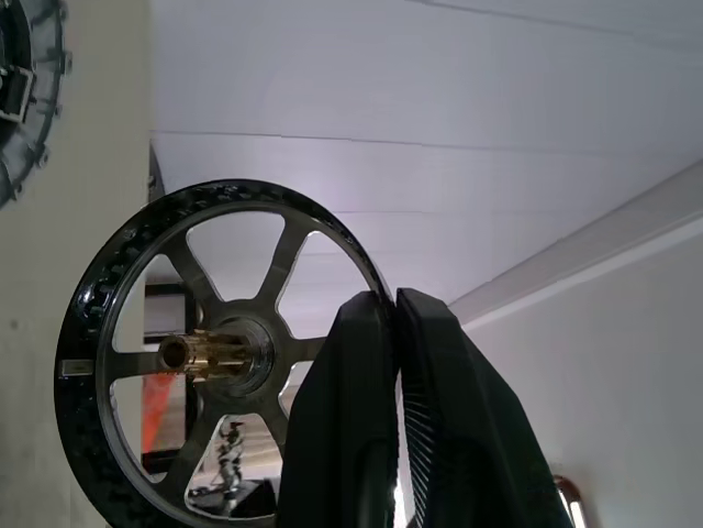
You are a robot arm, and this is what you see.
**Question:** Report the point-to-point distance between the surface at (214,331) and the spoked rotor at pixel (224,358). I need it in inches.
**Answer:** 0.3

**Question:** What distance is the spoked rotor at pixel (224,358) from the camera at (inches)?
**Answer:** 3.7

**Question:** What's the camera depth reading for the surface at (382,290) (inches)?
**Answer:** 3.6

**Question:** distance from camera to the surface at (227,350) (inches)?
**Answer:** 3.8

